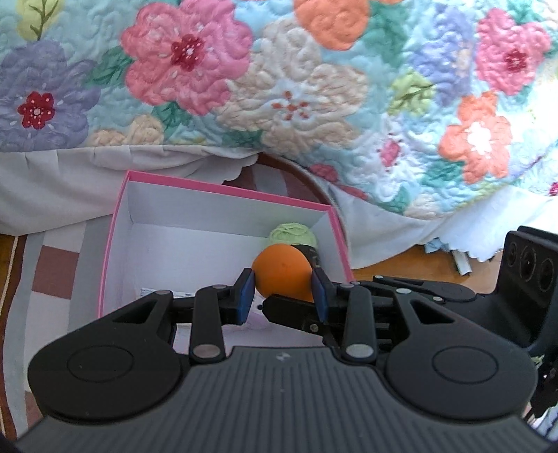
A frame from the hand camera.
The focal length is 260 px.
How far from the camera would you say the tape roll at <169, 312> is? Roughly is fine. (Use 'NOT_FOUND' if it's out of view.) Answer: NOT_FOUND
Kindly provide the distance between the point at <284, 330> and the point at <131, 330>. Roughly is fine. Answer: 12 in.
Now determine: the point at <222, 153> or the point at <195, 41>, which is farther from the camera? Answer: The point at <222, 153>.
